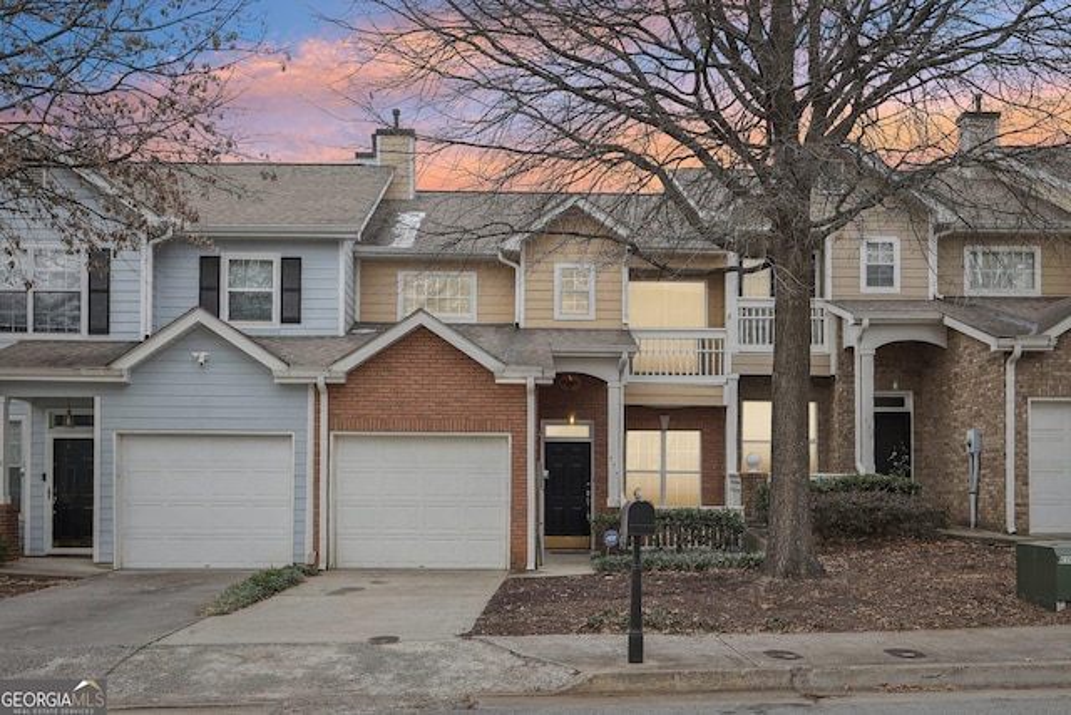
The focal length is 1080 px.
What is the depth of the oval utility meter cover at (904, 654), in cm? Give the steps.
Opposite edges: (883, 652), (926, 655)
True size ≈ 38.3 cm
Size in pixels = √((926 − 883)² + (655 − 652)²) = 43 px
Depth = focal length × true size / size in pixels = 1080 × 38.3 / 43 = 962.0 cm
